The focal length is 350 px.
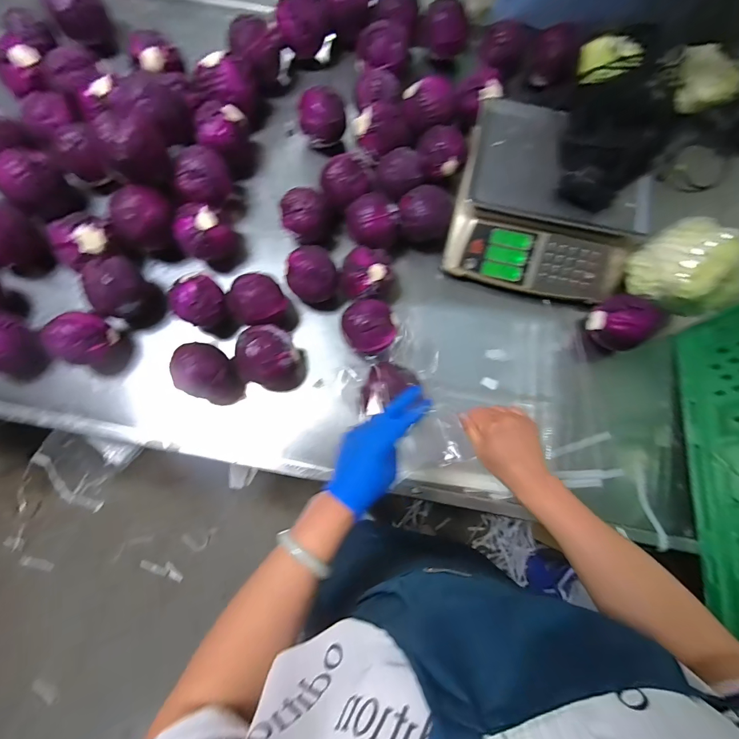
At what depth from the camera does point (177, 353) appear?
0.55 m

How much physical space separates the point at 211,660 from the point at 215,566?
97.6 centimetres

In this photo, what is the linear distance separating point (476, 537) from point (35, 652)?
4.608 ft

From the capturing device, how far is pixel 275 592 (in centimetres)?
34.8

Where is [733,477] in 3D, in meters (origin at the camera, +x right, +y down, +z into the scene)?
(0.499, 0.148, 0.486)

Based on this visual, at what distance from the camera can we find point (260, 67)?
27.43 inches

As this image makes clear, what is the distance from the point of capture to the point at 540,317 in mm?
644

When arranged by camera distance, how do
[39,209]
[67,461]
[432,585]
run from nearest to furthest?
1. [432,585]
2. [39,209]
3. [67,461]

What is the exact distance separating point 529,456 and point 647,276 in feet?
1.21

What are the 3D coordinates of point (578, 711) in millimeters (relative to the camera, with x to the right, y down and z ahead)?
(122, 199, 206)

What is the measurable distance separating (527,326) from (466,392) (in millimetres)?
169

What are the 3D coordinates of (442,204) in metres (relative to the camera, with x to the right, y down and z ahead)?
(0.127, -0.287, 0.617)

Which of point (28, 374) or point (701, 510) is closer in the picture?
point (701, 510)

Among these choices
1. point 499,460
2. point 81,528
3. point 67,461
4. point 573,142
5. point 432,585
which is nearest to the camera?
point 432,585

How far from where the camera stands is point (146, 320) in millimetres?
666

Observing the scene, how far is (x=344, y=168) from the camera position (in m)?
0.62

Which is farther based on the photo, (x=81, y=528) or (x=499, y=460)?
(x=81, y=528)

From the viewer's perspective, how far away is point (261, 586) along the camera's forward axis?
35.1 cm

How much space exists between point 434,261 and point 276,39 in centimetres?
53.6

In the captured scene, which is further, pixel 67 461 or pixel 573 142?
pixel 67 461

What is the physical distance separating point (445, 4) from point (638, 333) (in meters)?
0.72

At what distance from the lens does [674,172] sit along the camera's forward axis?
610 mm

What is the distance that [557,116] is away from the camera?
58.8 cm
